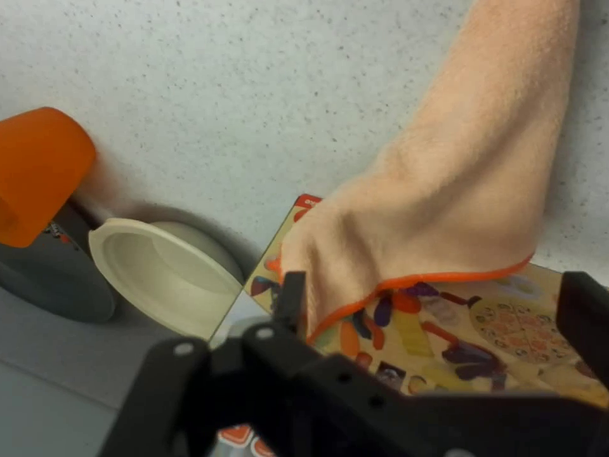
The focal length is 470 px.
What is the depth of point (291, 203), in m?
0.308
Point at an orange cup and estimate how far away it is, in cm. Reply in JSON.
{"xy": [8, 170], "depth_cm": 28.2}
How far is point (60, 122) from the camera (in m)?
0.322
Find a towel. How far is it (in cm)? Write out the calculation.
Location: (431, 221)
Endpoints: (355, 311), (575, 41)
Apparent span = sqrt((575 - 355)**2 + (311 - 41)**2) = 348 px
True span ~ 14.7 cm
Depth = focal length * true span / apparent span = 470 * 14.7 / 348 = 19.9 cm
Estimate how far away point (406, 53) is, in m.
0.209
